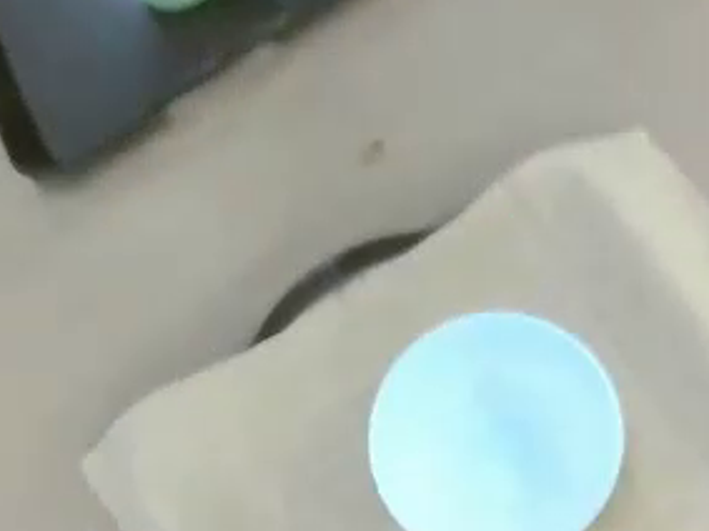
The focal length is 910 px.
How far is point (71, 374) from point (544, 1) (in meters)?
0.368

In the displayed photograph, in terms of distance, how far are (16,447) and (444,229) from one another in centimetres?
28.8

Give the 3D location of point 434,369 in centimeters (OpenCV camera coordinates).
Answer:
(3.7, 4.7, 41.1)

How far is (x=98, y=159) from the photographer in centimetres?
57.6

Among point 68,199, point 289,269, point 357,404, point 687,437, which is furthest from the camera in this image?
point 68,199

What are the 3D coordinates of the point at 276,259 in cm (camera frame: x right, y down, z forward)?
(-4.4, -0.4, 51.8)

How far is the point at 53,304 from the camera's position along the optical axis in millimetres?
546

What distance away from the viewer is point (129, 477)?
0.475 m

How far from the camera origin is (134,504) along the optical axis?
48.1 centimetres

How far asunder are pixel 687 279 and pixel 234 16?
334 mm

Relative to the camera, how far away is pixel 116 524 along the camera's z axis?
1.589 ft

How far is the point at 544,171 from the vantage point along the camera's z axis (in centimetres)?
46.3

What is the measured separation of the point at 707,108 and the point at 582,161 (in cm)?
8.9

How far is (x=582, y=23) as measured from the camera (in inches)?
20.61

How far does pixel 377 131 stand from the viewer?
0.530 m

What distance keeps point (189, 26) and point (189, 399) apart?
0.265 m

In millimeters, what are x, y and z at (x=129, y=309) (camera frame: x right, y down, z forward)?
(-135, 26, 532)

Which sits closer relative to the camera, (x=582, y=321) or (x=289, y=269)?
(x=582, y=321)

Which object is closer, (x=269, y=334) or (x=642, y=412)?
(x=642, y=412)

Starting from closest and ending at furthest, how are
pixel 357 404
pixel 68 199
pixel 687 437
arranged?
pixel 687 437 → pixel 357 404 → pixel 68 199

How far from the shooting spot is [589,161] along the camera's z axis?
1.549 feet

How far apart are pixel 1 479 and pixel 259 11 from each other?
0.341 m

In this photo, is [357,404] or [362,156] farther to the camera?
[362,156]
